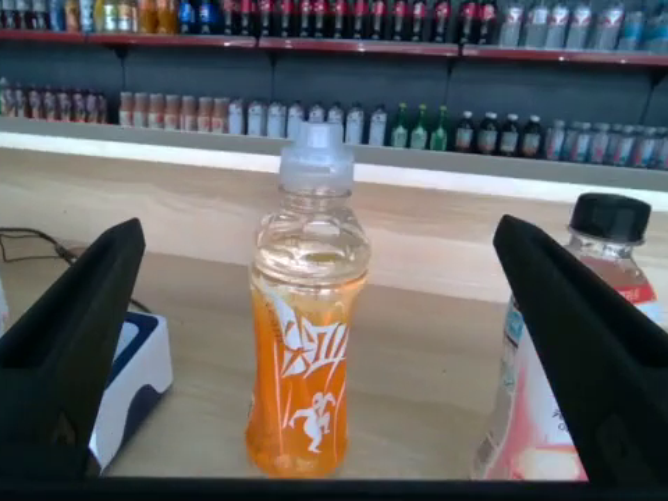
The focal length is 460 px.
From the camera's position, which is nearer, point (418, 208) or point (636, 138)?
point (418, 208)

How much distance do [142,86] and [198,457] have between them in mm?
2290

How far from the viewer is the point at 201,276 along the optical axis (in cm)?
58.6

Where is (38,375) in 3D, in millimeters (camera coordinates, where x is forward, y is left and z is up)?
(67, 46, -20)

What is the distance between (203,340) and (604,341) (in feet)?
1.36

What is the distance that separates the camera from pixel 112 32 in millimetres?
1900

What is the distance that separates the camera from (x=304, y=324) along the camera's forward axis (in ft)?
0.74

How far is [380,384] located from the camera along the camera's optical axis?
40.9 cm

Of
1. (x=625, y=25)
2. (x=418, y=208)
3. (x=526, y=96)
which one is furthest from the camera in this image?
(x=526, y=96)

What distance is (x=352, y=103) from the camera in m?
2.17

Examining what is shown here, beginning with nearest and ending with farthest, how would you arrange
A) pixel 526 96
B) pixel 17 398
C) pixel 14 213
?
pixel 17 398 → pixel 14 213 → pixel 526 96

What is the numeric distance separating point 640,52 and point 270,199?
1.74 m

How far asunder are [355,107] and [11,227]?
5.299ft

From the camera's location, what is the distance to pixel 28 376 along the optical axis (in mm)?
67

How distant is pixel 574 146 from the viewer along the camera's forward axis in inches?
74.05

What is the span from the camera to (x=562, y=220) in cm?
52.3

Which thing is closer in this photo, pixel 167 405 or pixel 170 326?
pixel 167 405

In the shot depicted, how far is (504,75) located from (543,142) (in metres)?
0.34

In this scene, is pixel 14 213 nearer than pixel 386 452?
No

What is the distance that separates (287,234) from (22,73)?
2.67 m

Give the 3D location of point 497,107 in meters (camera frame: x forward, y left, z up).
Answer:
(2.078, -0.706, 0.621)

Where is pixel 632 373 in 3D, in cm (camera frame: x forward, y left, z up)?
(7.7, -4.7, -2.0)

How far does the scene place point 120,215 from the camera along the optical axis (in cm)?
63.9
